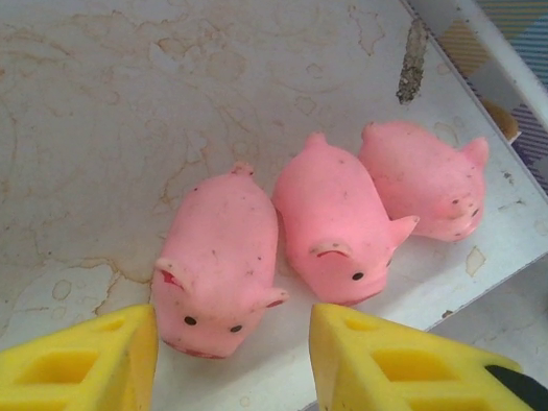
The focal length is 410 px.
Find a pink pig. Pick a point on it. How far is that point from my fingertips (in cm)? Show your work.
Where the fingertips would meet: pixel (233, 325), depth ≈ 9.3 cm
Pink pig: pixel (343, 237), depth ≈ 10.7 cm
Ahead = object depth - fingertip depth = 10.7 - 9.3 = 1.4 cm
Right of the fingertips ≈ 2.9 cm
Down from the fingertips ≈ -1.8 cm
Straight-line distance = sqrt(ahead^2 + right^2 + down^2) = sqrt(1.4^2 + 2.9^2 + (-1.8)^2) = 3.7 cm
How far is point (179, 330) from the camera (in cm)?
9.8
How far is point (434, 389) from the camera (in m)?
0.06
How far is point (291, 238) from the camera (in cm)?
11.4
